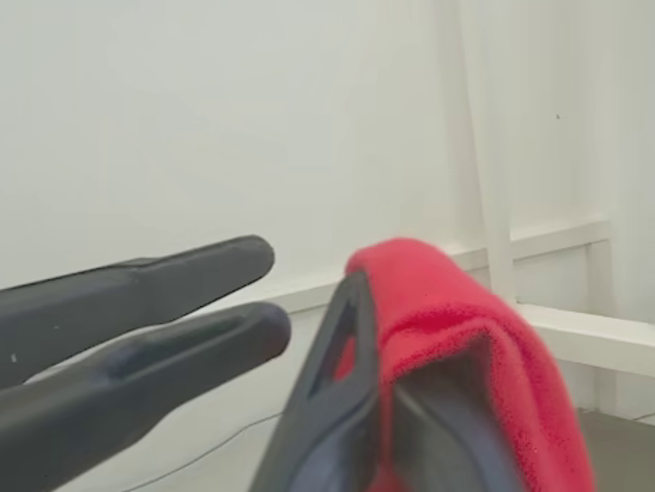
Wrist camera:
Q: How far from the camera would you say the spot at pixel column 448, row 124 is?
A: around 30.2 in
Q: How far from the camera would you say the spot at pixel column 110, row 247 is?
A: around 30.4 in
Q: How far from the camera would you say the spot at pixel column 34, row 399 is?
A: around 5.1 in
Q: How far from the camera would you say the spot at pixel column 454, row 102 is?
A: around 29.9 in
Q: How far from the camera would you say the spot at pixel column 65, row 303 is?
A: around 6.8 in
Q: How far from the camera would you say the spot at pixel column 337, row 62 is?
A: around 28.6 in
